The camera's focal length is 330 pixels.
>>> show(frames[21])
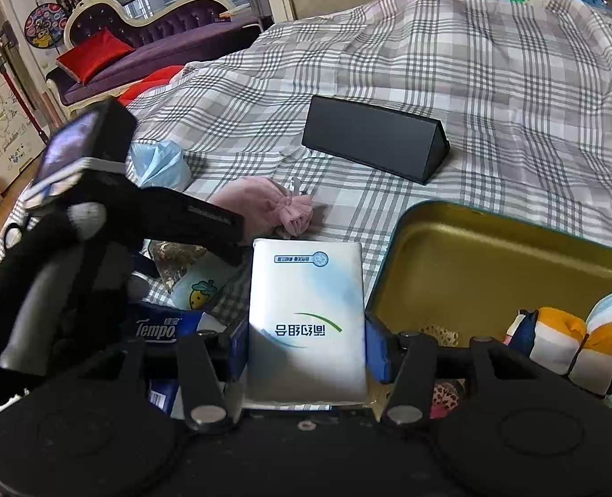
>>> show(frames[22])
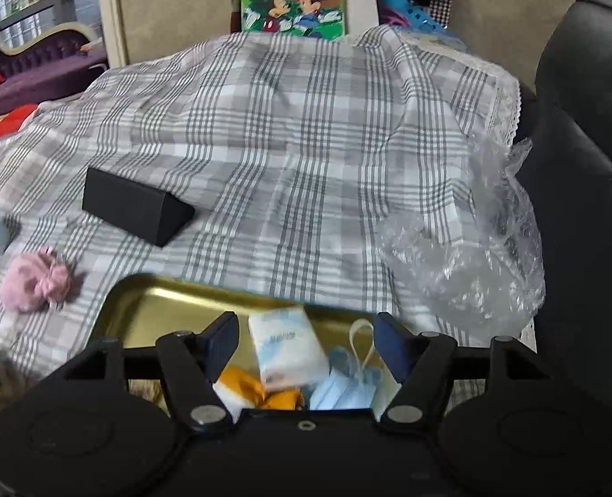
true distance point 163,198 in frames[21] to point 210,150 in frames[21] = 286 mm
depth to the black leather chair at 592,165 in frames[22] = 303 mm
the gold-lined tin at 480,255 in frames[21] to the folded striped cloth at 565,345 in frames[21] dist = 112 mm
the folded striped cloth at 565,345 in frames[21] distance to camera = 161 mm
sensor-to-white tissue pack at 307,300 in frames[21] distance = 127 mm
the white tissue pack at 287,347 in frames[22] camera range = 254 mm
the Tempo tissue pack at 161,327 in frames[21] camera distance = 219 mm
